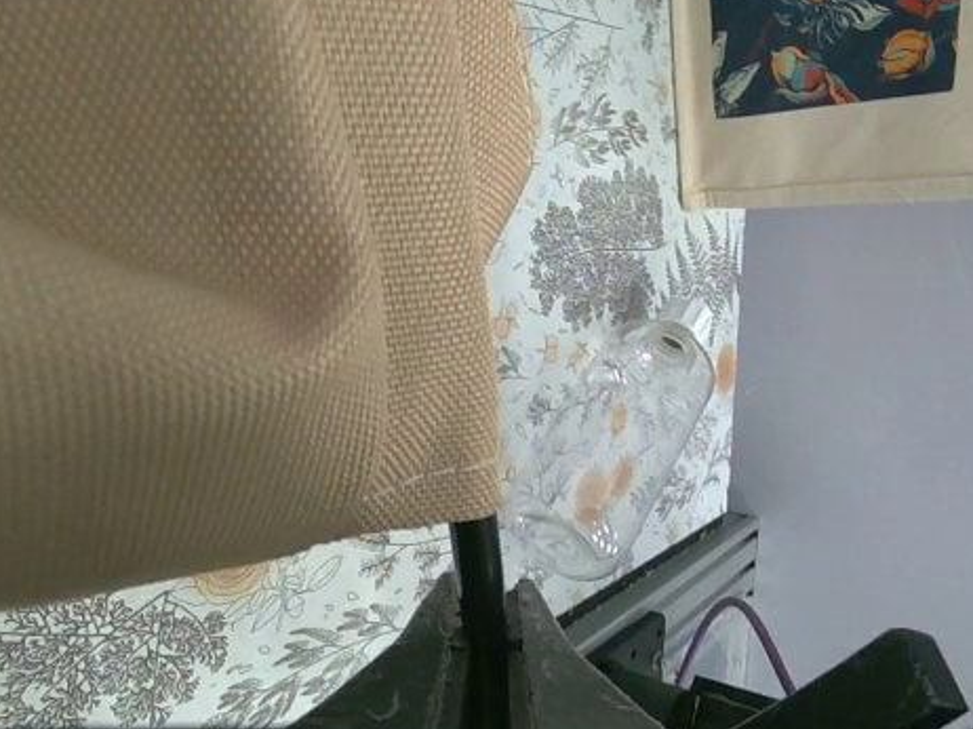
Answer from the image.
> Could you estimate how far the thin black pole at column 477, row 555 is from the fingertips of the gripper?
Approx. 3.6 cm
